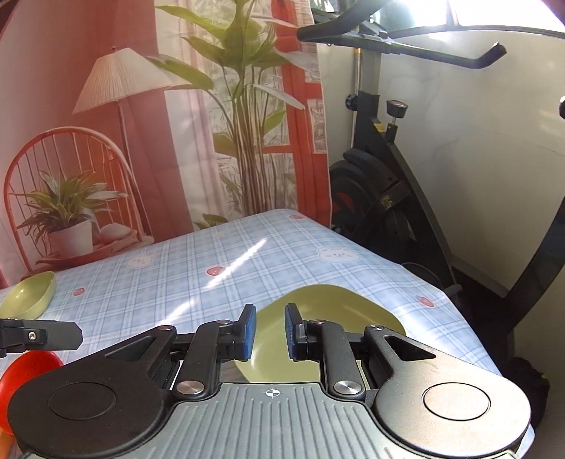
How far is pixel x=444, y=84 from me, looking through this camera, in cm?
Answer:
Approximately 65.7 cm
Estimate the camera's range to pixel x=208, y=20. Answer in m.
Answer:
Approximately 0.473 m
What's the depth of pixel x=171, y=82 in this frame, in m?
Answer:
Approximately 0.509 m
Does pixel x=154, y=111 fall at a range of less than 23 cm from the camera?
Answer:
No
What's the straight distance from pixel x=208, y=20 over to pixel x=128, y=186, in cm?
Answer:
Approximately 45.5 cm
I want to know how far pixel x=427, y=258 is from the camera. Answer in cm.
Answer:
Approximately 58.1 cm
